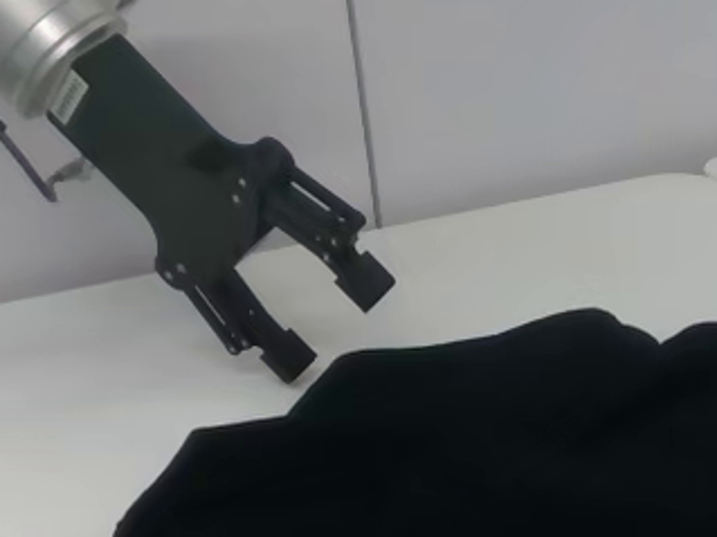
The estimated depth of the point at (313, 61) from the camera is 798 millimetres.
The depth at the point at (531, 52) is 833 millimetres.
In camera coordinates, the point at (198, 16) has a depth of 774 millimetres.
